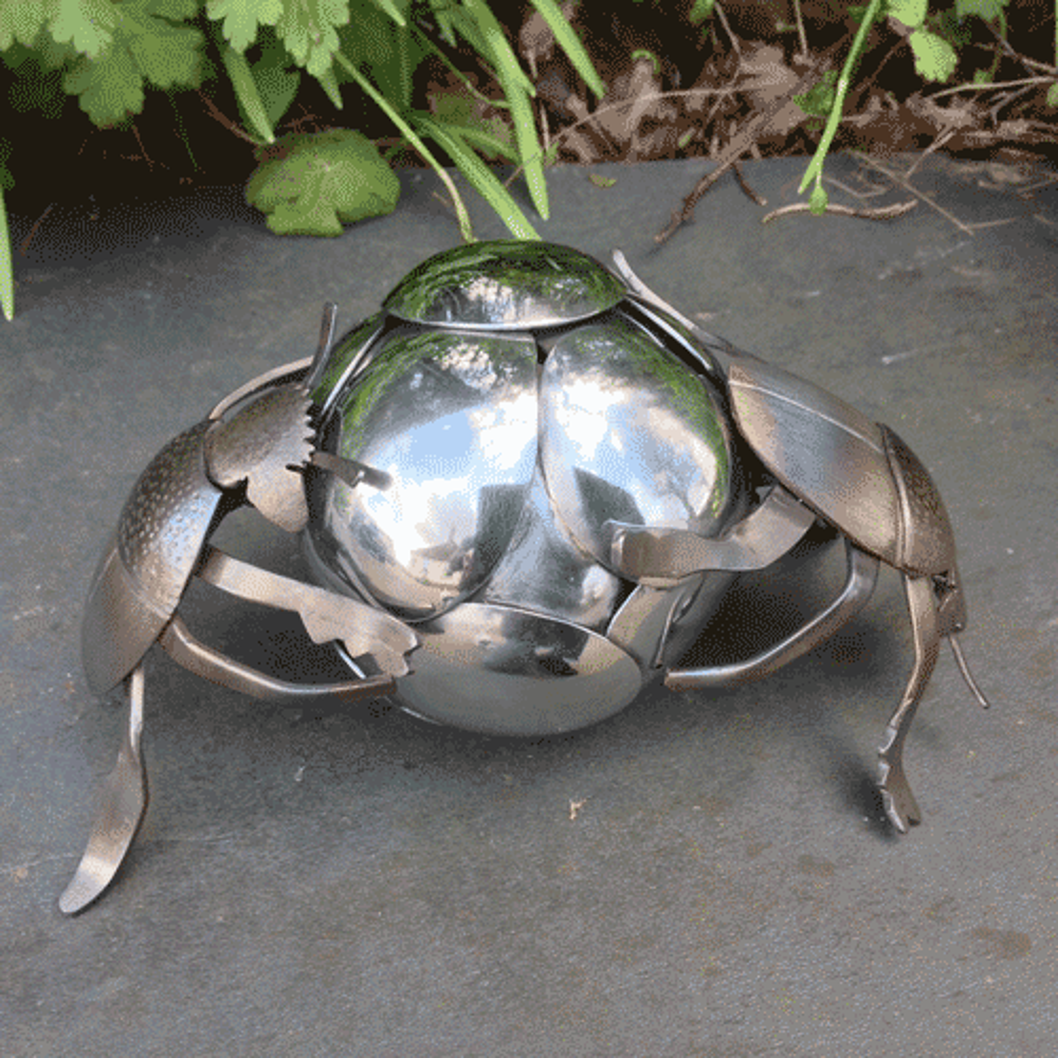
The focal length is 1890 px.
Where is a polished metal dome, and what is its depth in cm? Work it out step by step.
Location: (519, 481)
Opposite edges: (502, 244), (536, 731)
Size in the image = sqrt((536 - 502)**2 + (731 - 244)**2) = 488 px
True size ~ 11.0 cm
Depth = focal length * true size / size in the image = 1890 * 11.0 / 488 = 42.6 cm
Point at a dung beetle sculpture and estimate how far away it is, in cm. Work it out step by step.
Location: (511, 515)
Opposite edges: (98, 572), (917, 464)
Size in the image = sqrt((917 - 98)**2 + (572 - 464)**2) = 826 px
True size ~ 18.9 cm
Depth = focal length * true size / size in the image = 1890 * 18.9 / 826 = 43.2 cm
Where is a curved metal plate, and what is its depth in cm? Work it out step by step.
Location: (430, 468)
Opposite edges: (379, 604), (479, 335)
Size in the image = sqrt((479 - 379)**2 + (604 - 335)**2) = 287 px
True size ~ 6.4 cm
Depth = focal length * true size / size in the image = 1890 * 6.4 / 287 = 42.1 cm
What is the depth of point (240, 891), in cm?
45.8
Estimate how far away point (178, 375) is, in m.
0.61
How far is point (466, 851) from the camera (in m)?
0.47
